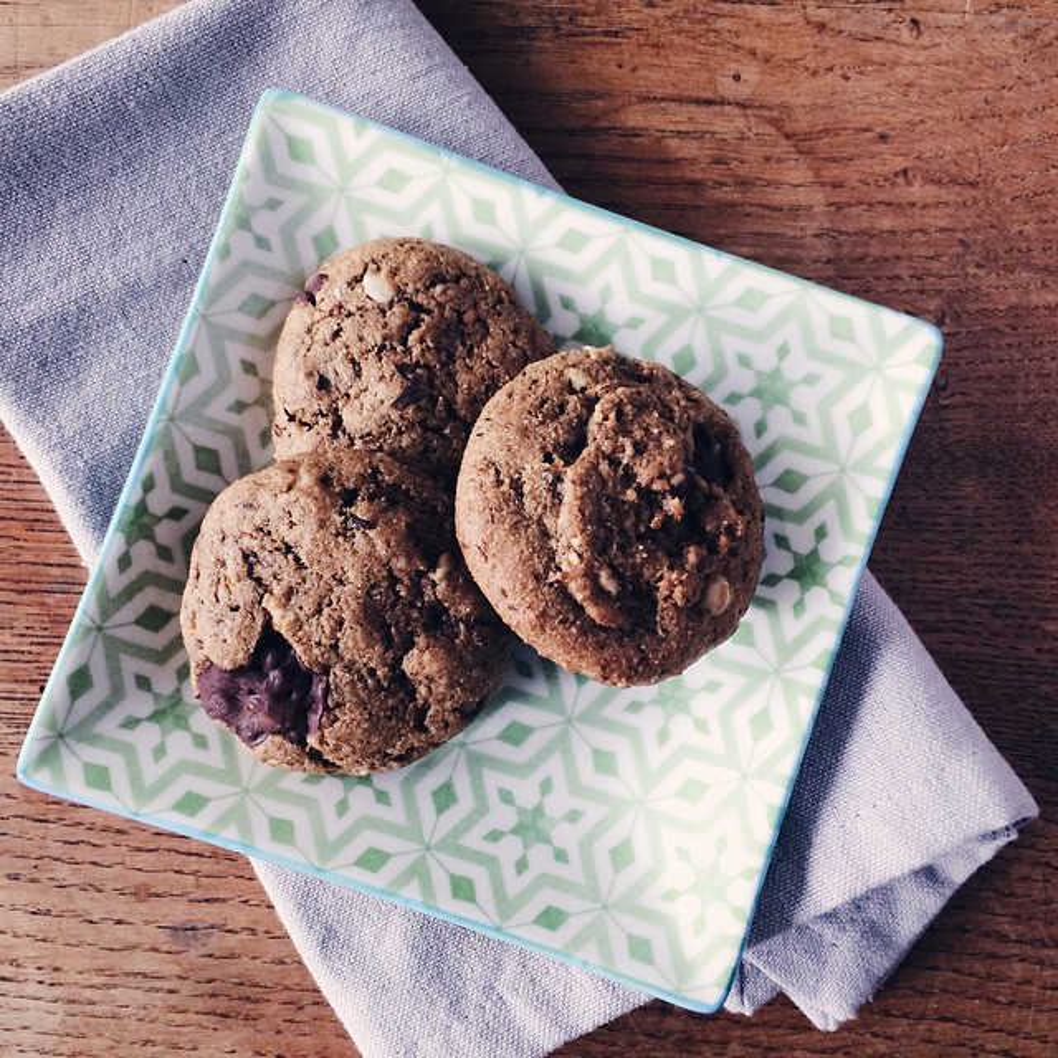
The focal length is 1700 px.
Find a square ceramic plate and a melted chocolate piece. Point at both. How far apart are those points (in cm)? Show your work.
Square ceramic plate: at (548, 746), depth ≈ 34.5 cm
Melted chocolate piece: at (266, 695), depth ≈ 31.5 cm
Offset in the image plane ≈ 5.4 cm
Depth offset = 34.5 − 31.5 = 3.0 cm
Distance = √(offset in the image plane² + depth offset²) = √(5.4² + 3.0²) = 6.2 cm
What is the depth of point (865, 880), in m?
0.357
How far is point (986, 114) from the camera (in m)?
0.369
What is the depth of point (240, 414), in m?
0.339
